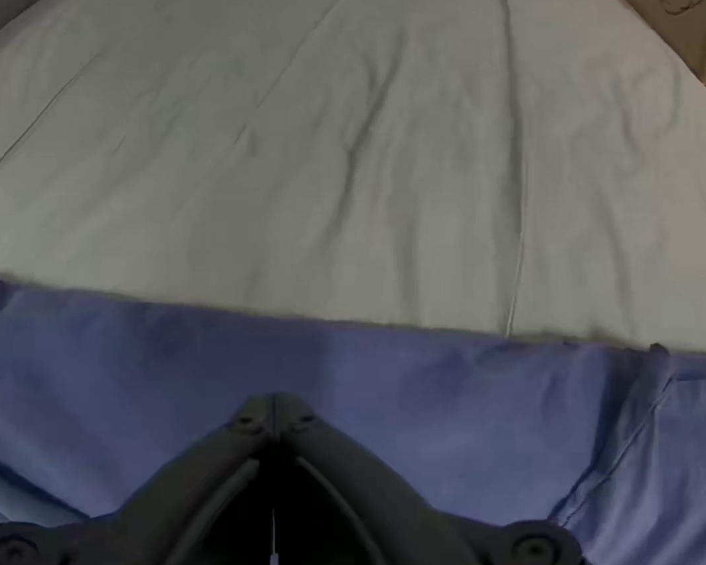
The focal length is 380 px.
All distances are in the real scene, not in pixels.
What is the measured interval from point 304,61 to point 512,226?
23.5 cm

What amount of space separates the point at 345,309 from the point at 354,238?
0.046m

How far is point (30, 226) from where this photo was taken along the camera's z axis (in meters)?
0.219

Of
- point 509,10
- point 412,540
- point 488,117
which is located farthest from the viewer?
point 509,10

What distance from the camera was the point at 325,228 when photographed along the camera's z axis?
22.7 cm

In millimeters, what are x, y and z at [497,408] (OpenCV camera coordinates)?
(70, 60, 169)

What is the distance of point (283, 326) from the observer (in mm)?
195

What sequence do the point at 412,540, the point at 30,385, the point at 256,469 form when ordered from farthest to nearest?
the point at 30,385 → the point at 256,469 → the point at 412,540

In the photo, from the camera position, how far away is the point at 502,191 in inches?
9.66

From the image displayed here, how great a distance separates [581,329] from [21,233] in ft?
1.320

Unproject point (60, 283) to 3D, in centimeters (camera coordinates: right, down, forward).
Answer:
(-19.4, 0.5, 20.0)

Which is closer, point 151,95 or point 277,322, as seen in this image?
point 277,322

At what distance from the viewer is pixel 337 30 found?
1.107 feet

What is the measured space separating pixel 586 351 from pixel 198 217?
0.250m

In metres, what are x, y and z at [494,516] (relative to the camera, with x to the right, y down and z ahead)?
(0.071, 0.108, 0.150)

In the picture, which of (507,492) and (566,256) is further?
(566,256)

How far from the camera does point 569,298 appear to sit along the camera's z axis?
8.38 inches

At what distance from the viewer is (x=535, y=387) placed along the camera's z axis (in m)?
0.178

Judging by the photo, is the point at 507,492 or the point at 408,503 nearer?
the point at 408,503

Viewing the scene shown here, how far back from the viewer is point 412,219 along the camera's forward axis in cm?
23.2

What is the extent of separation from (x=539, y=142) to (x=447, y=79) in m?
0.099

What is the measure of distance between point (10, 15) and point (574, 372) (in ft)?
4.054

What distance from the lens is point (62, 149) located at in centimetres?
25.7
